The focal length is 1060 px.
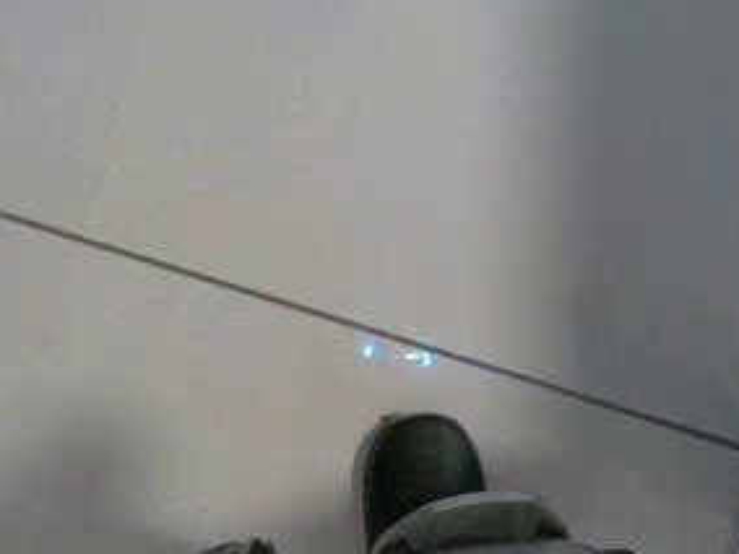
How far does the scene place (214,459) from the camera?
59.4cm

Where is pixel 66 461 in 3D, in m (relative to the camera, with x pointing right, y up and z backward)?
(-0.170, -0.104, -0.588)

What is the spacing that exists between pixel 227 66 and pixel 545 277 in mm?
213

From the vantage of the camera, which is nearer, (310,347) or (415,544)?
(415,544)

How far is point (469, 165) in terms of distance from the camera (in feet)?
2.00

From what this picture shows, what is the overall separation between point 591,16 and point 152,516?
378 mm

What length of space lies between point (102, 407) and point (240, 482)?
0.288 ft

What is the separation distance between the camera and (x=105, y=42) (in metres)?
0.59

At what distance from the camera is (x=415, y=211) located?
0.60 meters

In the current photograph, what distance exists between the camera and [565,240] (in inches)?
24.14

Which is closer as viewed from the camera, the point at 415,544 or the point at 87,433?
the point at 415,544

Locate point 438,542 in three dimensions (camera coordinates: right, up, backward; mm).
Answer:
(28, -109, -423)

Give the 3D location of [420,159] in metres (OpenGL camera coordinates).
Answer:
(0.029, 0.065, -0.606)

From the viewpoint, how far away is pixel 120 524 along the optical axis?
588mm

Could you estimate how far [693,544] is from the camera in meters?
0.62

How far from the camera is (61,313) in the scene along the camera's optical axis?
0.59 meters

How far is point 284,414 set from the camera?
1.965ft

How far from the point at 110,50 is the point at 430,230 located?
0.20 meters

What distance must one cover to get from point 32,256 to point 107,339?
0.199ft
